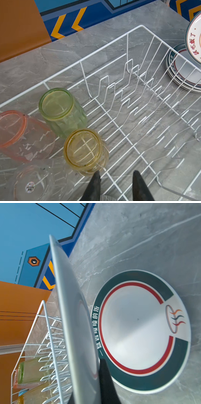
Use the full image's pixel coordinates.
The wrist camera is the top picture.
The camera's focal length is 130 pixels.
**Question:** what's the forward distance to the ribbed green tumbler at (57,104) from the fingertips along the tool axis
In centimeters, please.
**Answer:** That'd be 14.8 centimeters.

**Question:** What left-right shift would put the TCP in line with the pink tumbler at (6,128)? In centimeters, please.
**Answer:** For the pink tumbler at (6,128): 18.1 centimeters left.

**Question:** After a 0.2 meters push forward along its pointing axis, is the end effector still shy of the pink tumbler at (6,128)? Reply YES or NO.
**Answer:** NO

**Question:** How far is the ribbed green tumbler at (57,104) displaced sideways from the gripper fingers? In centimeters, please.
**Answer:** Best guess: 10.5 centimeters left.

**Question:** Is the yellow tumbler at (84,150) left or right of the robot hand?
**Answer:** Going by the photo, left.

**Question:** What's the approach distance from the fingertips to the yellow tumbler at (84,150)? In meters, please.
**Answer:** Around 0.092 meters forward.

